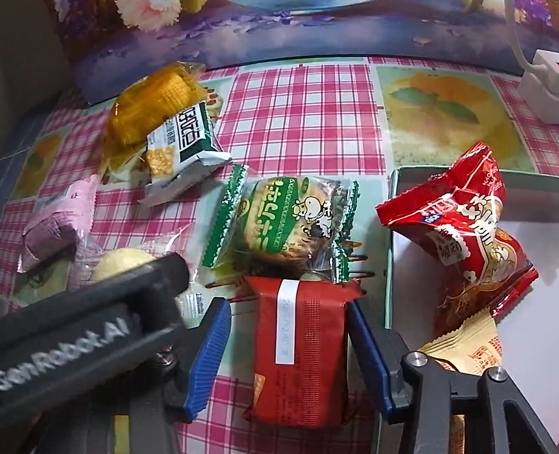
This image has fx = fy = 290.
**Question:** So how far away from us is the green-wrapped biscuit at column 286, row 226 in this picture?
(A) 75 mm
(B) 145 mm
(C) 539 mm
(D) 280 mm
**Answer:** (B)

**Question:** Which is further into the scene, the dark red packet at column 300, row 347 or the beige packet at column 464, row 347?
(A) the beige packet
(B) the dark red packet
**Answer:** (B)

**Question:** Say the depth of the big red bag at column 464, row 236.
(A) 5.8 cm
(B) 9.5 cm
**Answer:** (B)

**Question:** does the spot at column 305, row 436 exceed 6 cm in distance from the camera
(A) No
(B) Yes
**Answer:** (B)

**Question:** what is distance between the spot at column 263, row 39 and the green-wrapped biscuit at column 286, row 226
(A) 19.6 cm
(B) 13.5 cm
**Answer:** (A)

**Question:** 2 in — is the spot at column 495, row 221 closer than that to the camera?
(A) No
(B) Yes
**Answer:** (A)

